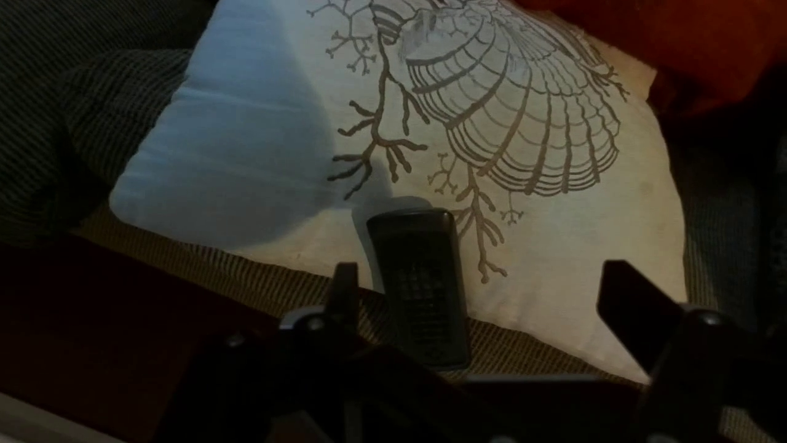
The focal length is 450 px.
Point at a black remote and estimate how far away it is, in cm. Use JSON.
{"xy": [424, 289], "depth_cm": 29.3}
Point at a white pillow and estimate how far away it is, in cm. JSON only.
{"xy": [565, 246], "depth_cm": 30.9}
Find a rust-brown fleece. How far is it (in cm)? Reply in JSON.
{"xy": [707, 55], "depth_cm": 43.5}
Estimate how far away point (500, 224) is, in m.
0.303
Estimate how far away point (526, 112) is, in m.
0.318
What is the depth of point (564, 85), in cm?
34.3
